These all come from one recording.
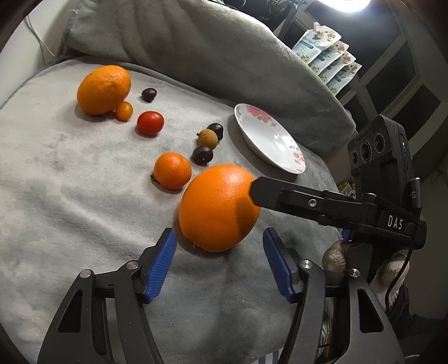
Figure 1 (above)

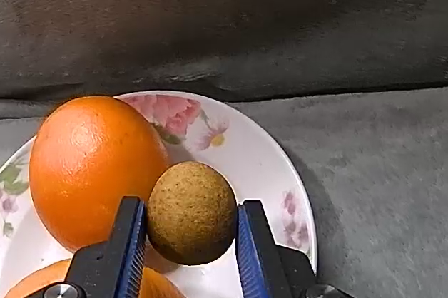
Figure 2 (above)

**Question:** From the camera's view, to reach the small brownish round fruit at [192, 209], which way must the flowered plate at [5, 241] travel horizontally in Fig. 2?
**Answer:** right

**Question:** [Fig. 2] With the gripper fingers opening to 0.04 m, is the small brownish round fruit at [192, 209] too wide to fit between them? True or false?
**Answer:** false

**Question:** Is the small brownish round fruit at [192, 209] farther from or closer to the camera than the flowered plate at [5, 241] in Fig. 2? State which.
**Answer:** closer

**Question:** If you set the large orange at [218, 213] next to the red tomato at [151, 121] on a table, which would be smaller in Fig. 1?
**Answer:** the red tomato

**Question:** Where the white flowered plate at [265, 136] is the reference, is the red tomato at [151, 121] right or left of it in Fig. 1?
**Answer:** left

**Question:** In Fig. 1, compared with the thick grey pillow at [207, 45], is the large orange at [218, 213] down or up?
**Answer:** down

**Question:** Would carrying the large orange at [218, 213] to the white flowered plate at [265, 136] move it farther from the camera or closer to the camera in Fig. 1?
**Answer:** farther

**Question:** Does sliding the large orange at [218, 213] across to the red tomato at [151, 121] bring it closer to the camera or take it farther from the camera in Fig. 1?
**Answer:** farther

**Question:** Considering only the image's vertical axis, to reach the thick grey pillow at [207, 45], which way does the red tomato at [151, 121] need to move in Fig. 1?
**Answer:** up

